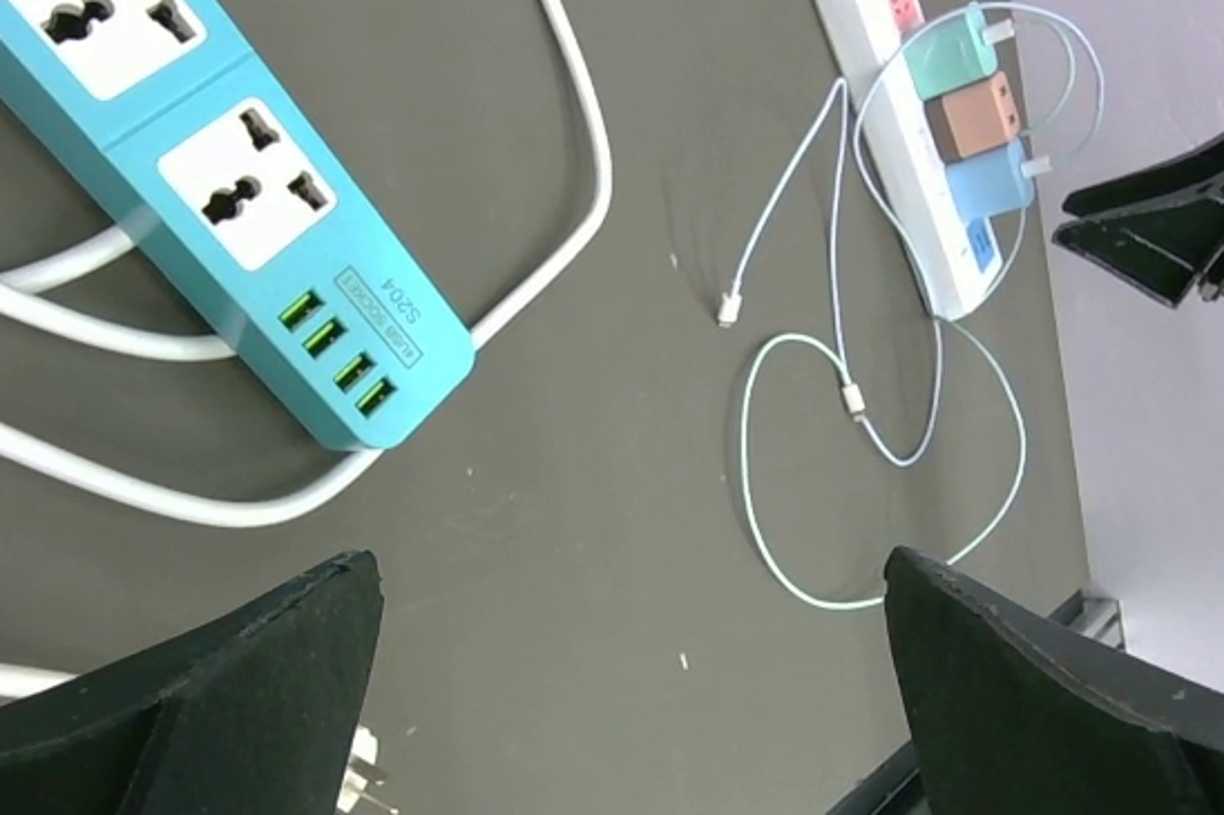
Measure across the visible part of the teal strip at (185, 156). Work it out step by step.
Actual size ~ 5.6 cm
Endpoints: (115, 221), (274, 74)
Apparent size = sqrt((274 - 115)**2 + (221 - 74)**2) = 217 px
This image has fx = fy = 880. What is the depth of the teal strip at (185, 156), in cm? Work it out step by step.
Depth = focal length * actual size / apparent size = 880 * 5.6 / 217 = 22.7 cm
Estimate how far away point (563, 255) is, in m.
0.348
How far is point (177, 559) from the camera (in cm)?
24.7
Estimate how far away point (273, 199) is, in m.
0.229
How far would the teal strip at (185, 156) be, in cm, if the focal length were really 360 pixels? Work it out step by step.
Depth = focal length * actual size / apparent size = 360 * 5.6 / 217 = 9.3 cm
